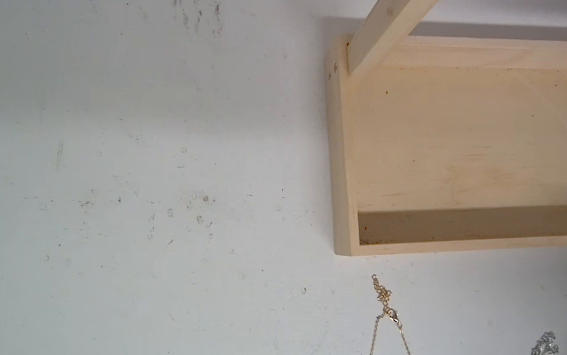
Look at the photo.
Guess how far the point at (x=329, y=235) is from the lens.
0.31m

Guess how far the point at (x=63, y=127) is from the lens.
0.29m

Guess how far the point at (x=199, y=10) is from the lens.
0.32m

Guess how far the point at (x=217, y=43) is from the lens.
0.32m

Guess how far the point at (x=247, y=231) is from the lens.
0.30m

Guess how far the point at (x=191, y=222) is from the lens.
0.30m

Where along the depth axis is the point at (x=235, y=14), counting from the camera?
0.33m

